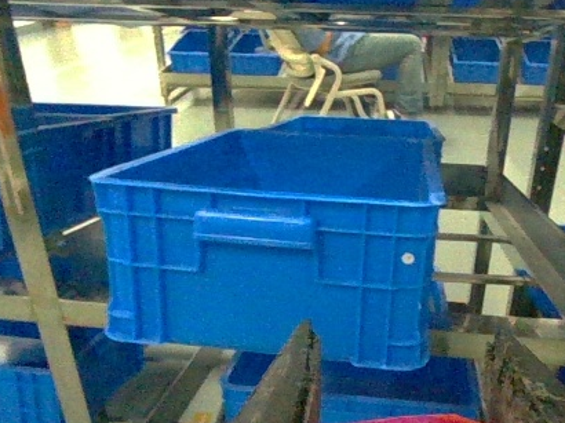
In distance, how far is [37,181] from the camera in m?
0.66

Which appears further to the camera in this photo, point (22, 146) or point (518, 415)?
point (22, 146)

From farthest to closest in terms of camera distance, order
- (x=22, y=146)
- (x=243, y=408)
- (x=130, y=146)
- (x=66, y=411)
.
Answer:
(x=130, y=146) → (x=66, y=411) → (x=22, y=146) → (x=243, y=408)

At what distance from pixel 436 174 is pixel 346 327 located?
0.20m

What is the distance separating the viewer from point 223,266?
1.710 ft

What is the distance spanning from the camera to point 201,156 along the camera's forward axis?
0.77 metres

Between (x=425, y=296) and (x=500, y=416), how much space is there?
436 mm

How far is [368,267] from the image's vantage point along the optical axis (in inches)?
19.34

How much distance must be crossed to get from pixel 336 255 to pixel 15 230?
39.5 cm

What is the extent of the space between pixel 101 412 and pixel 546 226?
73.8 cm

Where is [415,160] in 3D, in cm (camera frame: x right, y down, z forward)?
(20.9, -8.0, 85.5)

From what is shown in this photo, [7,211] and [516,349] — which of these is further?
[7,211]

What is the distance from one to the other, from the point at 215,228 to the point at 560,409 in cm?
43.7

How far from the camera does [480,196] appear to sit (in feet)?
4.04

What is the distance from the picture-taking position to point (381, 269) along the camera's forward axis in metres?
0.49

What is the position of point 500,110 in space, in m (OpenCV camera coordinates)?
(0.479, -0.222, 1.172)

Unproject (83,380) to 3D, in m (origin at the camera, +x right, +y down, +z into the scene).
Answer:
(-0.266, 0.230, 0.783)

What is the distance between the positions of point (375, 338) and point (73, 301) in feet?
1.27

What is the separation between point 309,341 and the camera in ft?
0.28

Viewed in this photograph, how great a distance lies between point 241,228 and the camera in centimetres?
48.9

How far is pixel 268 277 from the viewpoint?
0.52 meters

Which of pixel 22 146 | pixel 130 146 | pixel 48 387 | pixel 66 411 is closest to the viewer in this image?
pixel 22 146

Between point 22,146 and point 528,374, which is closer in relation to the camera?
point 528,374
